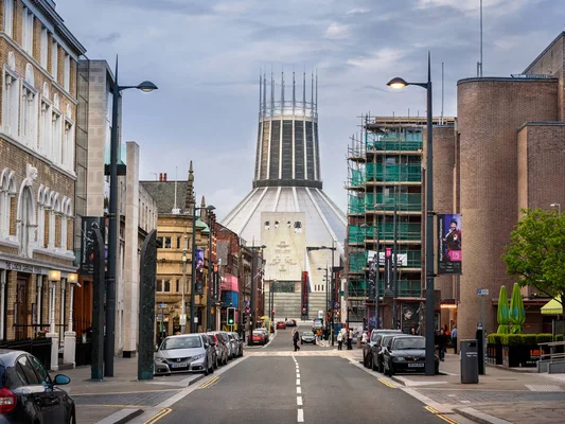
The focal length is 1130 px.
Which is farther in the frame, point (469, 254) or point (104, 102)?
point (469, 254)

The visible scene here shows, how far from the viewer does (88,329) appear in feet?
183

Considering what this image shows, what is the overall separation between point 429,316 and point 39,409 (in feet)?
84.0

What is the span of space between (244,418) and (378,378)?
17.4 m

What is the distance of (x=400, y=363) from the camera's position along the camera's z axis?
40433 millimetres

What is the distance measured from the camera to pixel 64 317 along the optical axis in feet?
167

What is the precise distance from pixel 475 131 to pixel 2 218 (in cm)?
3994

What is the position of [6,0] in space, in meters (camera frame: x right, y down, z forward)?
(-9.74, -7.47, 39.97)

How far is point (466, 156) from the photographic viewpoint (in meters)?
73.3

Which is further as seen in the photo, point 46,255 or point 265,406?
point 46,255

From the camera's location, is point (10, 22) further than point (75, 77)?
No

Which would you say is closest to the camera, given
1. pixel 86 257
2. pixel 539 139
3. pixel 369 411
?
pixel 369 411

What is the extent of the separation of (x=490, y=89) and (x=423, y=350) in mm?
35104

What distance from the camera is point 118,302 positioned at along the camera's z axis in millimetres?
63383

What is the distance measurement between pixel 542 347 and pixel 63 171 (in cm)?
2174

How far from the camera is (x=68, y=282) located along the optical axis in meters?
51.6

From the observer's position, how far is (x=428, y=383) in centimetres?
3506

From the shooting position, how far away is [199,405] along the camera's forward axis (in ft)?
86.4

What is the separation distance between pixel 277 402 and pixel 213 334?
80.0ft

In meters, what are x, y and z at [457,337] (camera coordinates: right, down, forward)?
(11.24, 8.07, 72.88)

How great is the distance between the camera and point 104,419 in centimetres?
2135

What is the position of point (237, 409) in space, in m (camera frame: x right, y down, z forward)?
(-0.98, 4.36, 25.01)

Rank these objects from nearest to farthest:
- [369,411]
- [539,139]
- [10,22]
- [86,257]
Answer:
[369,411] < [10,22] < [86,257] < [539,139]
